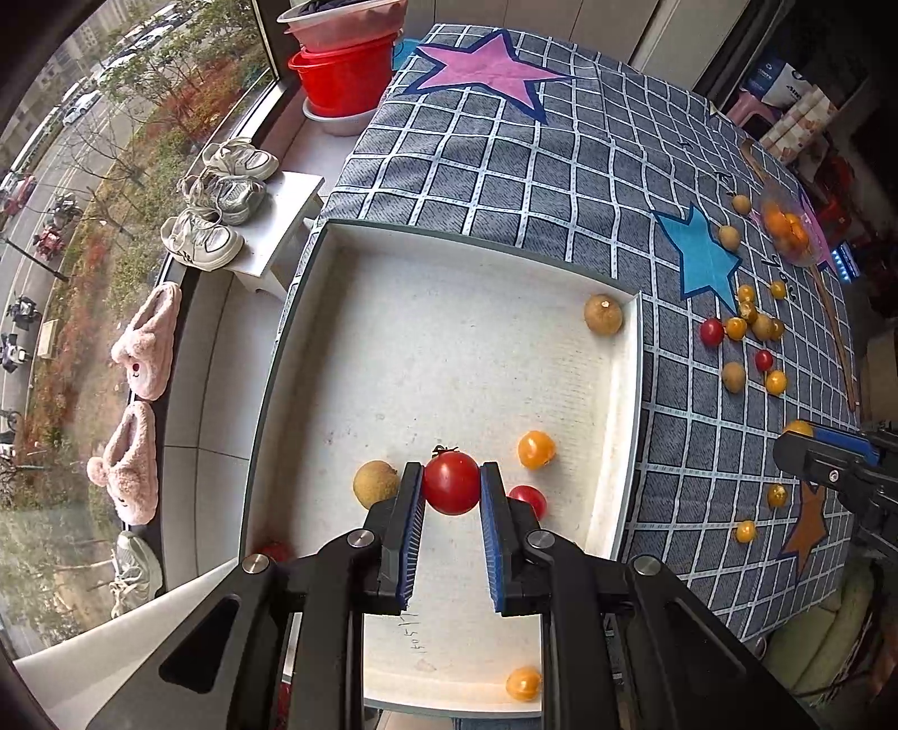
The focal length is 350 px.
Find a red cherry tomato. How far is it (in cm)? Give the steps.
Location: (450, 484)
Edges: (447, 515), (456, 447)
Apparent size = sqrt((456 - 447)**2 + (515 - 447)**2) = 69 px
Real size ~ 2.3 cm
Depth = focal length * real size / apparent size = 350 * 2.3 / 69 = 11.7 cm
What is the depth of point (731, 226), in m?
0.24
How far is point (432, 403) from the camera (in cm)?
20.5
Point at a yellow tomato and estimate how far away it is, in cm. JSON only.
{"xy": [536, 450], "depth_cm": 18.8}
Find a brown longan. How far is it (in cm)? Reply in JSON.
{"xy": [375, 482], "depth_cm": 17.0}
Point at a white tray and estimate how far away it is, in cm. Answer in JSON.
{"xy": [337, 315], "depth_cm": 21.1}
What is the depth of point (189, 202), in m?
0.51
